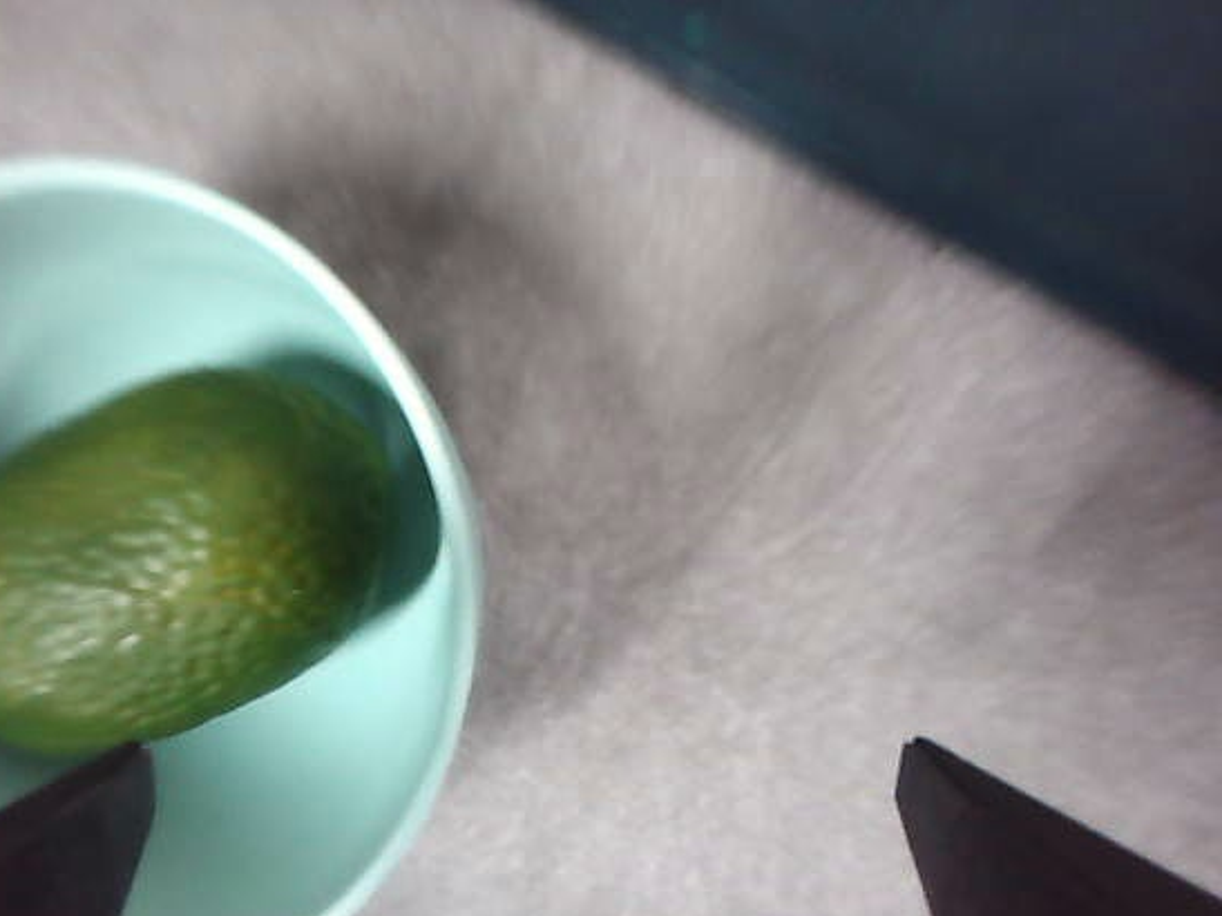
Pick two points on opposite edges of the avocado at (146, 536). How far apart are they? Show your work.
Real size ≈ 5.0 cm
Endpoints: (85, 413), (233, 709)
Size in pixels = √((233 - 85)² + (709 - 413)²) = 331 px
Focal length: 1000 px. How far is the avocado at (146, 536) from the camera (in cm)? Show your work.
Distance = focal length · real size / size in pixels = 1000 · 5.0 / 331 = 15.1 cm
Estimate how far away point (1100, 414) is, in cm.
16.6
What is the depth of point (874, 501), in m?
0.174
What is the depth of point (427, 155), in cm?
18.5
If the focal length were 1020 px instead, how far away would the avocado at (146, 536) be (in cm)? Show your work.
Distance = focal length · real size / size in pixels = 1020 · 5.0 / 331 = 15.4 cm
